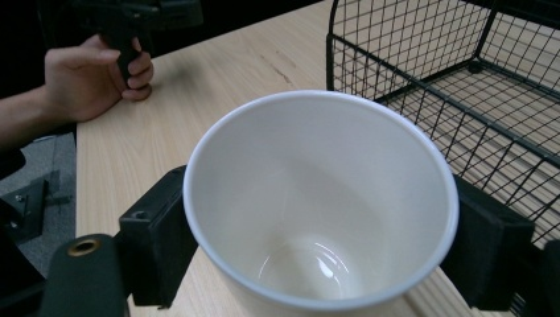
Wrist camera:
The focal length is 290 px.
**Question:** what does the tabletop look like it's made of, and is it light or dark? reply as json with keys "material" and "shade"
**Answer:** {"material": "wood", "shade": "light"}

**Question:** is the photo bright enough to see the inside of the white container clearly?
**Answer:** yes, it's lit well enough

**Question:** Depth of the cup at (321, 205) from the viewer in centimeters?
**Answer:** ~12.0 cm.

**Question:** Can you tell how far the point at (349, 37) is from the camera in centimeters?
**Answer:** ~42.9 cm.

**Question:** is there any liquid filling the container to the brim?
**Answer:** no, it looks empty

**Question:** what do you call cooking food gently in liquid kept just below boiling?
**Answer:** simmering

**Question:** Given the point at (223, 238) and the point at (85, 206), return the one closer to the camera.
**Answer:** The point at (223, 238).

